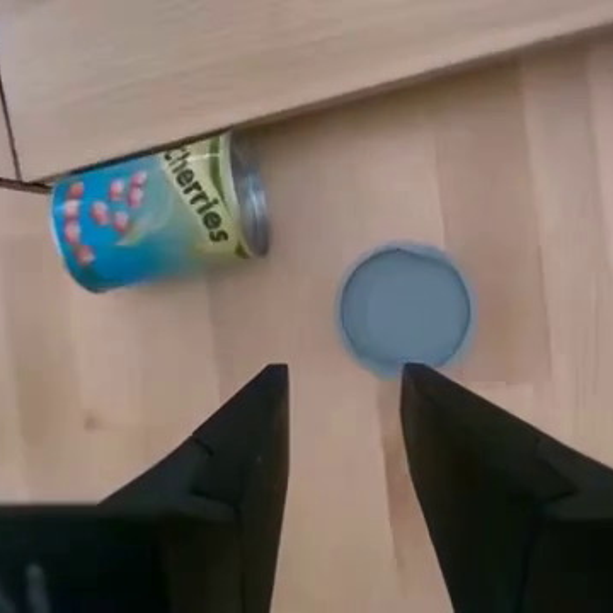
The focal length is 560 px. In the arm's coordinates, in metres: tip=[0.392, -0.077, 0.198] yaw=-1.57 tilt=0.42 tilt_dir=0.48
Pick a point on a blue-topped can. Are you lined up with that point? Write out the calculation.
Blue-topped can: pixel (404, 310)
Going straight down, the gripper lands at: (379, 352)
Error right in the image ≈ 0.011 m
Error up in the image ≈ 0.020 m
Image right, in the arm's axes = (cos(yaw), sin(yaw)) = (cos(-1.57), sin(-1.57)) = (0.001, -1.000)
Image up, in the arm's axes = (-sin(yaw), cos(yaw)) = (1.000, 0.001)
Move = error right × image right + error up × image up = 0.011 × (0.001, -1.000) + 0.020 × (1.000, 0.001) = (0.020, -0.011) m
Goal = tip + move = (0.392, -0.077) + (0.020, -0.011) = (0.412, -0.088) m
Distance to move = √(0.020² + (-0.011)²) = 0.023 m
Lined up (within 0.02 m)? 0.023 ≥ 0.02, so no
